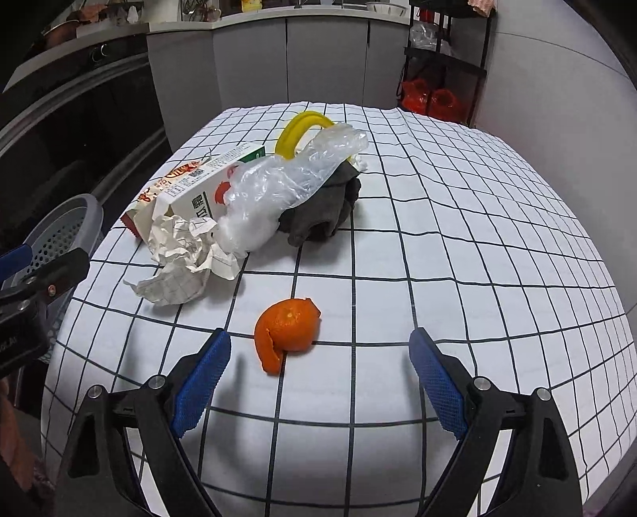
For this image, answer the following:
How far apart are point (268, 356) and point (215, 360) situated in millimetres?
32

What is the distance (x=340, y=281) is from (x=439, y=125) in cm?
46.2

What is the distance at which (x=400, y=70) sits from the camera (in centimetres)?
79.7

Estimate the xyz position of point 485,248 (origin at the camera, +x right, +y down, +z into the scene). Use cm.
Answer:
(15.2, -2.1, 18.7)

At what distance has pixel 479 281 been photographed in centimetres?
16.5

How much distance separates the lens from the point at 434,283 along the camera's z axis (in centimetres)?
16.3

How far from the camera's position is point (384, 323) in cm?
14.5

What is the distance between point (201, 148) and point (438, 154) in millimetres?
362

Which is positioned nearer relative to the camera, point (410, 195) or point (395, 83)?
point (410, 195)

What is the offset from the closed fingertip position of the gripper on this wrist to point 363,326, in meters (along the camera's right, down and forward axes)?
(0.025, -0.003, 0.016)

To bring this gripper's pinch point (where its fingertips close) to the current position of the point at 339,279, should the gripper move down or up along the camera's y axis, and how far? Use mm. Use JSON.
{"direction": "up", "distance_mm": 31}

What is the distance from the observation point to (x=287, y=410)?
114mm

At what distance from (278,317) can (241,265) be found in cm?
6.7

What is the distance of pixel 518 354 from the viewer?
4.93 inches

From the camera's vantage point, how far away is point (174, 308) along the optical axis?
149 millimetres

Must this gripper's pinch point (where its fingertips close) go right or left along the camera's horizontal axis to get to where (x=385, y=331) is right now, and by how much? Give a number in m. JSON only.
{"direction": "right", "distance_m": 0.039}

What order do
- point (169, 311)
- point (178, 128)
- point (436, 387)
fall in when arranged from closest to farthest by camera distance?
1. point (436, 387)
2. point (169, 311)
3. point (178, 128)

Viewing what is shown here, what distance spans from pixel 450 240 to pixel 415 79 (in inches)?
36.53

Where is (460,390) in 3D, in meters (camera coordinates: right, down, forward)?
(0.047, 0.040, 0.065)

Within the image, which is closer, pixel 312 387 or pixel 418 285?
pixel 312 387

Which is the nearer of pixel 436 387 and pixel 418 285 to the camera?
pixel 436 387

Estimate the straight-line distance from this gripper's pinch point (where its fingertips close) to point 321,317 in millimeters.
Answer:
21

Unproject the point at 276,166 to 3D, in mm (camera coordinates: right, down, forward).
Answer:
(-28, -66, 143)

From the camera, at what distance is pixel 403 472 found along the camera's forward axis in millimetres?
89

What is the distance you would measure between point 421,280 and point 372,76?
3.760ft

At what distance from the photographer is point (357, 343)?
13.8 cm

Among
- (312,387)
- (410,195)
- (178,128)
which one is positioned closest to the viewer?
(312,387)
